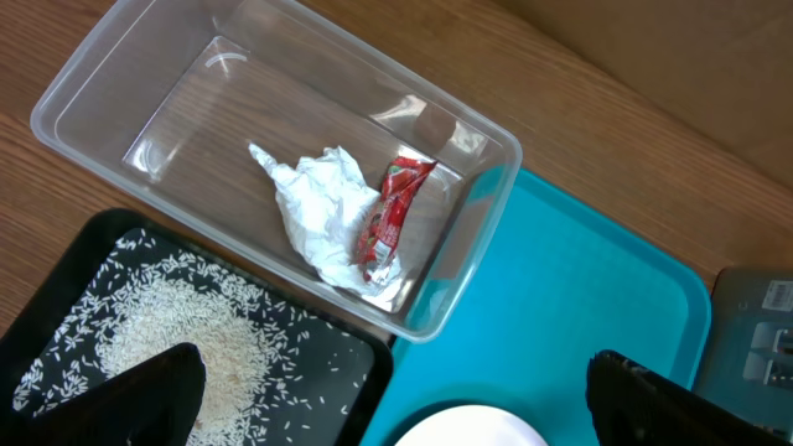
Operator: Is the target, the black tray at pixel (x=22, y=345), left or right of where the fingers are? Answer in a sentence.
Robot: To center on the black tray at pixel (x=22, y=345), the arm must translate left.
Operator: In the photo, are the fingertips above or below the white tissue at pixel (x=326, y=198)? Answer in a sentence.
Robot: In the photo, the fingertips are below the white tissue at pixel (x=326, y=198).
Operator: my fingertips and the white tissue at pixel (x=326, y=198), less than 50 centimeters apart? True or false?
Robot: True
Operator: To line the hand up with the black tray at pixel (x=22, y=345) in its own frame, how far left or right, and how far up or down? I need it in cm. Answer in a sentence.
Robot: Aligning the claw with the black tray at pixel (x=22, y=345) in gripper coordinates takes 29.5 centimeters to the left and 15.1 centimeters down.
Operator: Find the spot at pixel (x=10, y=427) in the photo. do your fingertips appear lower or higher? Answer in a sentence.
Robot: In the photo, the fingertips appear higher than the spot at pixel (x=10, y=427).
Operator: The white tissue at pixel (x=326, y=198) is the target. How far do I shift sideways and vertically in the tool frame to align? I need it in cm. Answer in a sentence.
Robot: The in-plane displacement from the gripper axis to the white tissue at pixel (x=326, y=198) amounts to 6.2 centimeters to the left and 6.0 centimeters down.
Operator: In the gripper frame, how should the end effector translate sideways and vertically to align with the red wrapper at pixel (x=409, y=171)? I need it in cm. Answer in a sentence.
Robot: In the gripper's own frame, pointing the fingers straight at the red wrapper at pixel (x=409, y=171) calls for a shift of 1.0 centimeters to the right and 5.4 centimeters down.
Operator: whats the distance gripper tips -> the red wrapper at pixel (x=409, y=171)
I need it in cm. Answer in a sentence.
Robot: The separation between the fingertips and the red wrapper at pixel (x=409, y=171) measures 30.9 centimeters.
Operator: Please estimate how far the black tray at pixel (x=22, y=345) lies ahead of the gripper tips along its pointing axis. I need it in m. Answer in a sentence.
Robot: Projected onto the approach axis, the distance from the fingertips to the black tray at pixel (x=22, y=345) comes to 0.168 meters.
